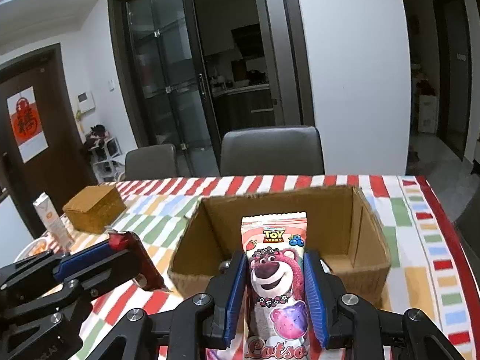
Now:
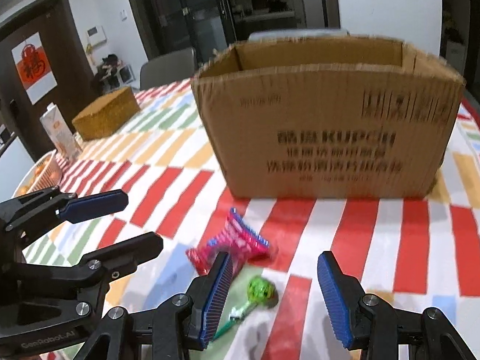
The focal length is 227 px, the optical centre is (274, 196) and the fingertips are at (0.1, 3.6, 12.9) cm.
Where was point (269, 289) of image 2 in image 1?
out of view
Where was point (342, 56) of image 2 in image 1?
[296, 205]
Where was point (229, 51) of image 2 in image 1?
[196, 208]
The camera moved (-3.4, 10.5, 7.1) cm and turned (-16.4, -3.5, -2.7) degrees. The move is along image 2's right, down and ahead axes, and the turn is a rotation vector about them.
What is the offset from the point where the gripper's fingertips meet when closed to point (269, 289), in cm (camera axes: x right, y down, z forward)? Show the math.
In image 1: out of view, so can't triangulate
Depth ≈ 17.4 cm
Right of the camera ≈ -0.4 cm
Down from the camera ≈ 7.6 cm
Offset = (right, down, depth) − fingertips = (-0.4, 7.6, 17.4) − (0.1, 3.6, 12.9) = (-0.5, 4.0, 4.5) cm
Between the fingers? no
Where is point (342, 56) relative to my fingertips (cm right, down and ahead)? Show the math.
In image 1: (296, 205)
Lens distortion: too large to triangulate
Depth ≈ 24.2 cm
Right of the camera ≈ 8.6 cm
Down from the camera ≈ -17.9 cm
Offset = (right, down, depth) − fingertips = (8.6, -17.9, 24.2) − (0.1, 3.6, 12.9) = (8.5, -21.5, 11.3) cm
Between the fingers? no
